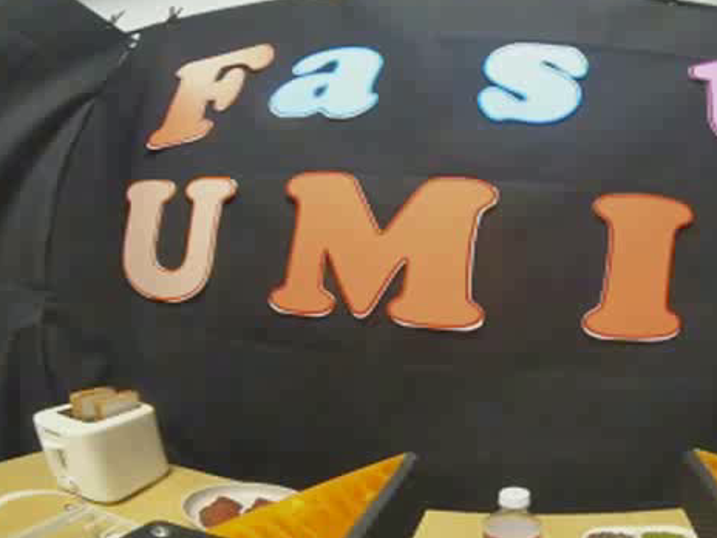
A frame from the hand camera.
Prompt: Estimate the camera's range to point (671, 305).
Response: 62.5 centimetres

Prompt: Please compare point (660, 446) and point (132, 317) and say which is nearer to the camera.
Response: point (660, 446)

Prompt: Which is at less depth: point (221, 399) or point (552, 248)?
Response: point (552, 248)

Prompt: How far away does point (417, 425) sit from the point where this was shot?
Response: 70.3 centimetres

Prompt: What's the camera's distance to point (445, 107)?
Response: 75.5 centimetres

